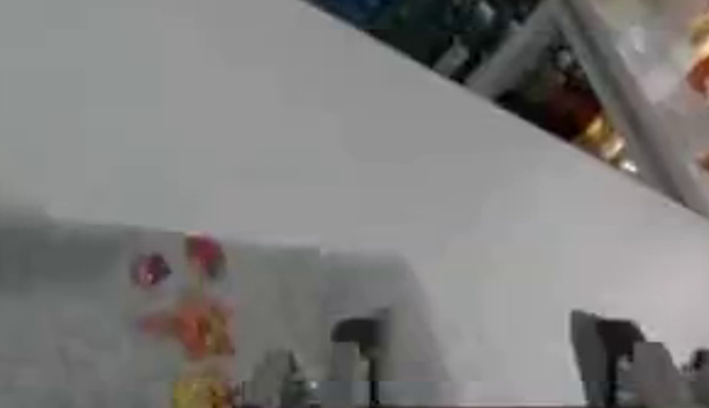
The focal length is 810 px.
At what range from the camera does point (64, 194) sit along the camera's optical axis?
12.79 inches

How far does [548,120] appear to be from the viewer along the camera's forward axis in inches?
65.24

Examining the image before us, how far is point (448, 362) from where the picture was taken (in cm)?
40.0

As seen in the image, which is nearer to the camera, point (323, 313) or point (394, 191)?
point (323, 313)

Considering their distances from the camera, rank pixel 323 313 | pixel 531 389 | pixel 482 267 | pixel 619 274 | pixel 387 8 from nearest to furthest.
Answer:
pixel 323 313
pixel 531 389
pixel 482 267
pixel 619 274
pixel 387 8

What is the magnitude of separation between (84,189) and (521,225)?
30.4 centimetres

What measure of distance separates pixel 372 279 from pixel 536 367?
4.58 inches

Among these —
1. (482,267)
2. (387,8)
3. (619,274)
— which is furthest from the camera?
(387,8)

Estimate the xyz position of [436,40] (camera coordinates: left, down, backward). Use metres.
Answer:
(-0.156, -0.309, -1.494)

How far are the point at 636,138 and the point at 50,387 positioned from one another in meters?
0.89

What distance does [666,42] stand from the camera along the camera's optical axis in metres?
1.08

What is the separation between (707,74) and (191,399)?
108.3cm

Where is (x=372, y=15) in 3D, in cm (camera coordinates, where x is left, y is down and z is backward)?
(-3.5, -33.7, -142.8)

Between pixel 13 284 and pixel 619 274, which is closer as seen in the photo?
pixel 13 284

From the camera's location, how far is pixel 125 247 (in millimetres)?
313

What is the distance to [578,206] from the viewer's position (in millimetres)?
622

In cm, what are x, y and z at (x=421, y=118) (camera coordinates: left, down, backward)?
(-4.7, -5.9, -54.9)

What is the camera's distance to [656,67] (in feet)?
3.64

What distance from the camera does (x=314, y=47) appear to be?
1.702ft

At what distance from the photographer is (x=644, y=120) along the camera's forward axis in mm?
986

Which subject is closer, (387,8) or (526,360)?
(526,360)

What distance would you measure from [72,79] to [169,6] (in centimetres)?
10.0

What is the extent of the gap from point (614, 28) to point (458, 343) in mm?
834
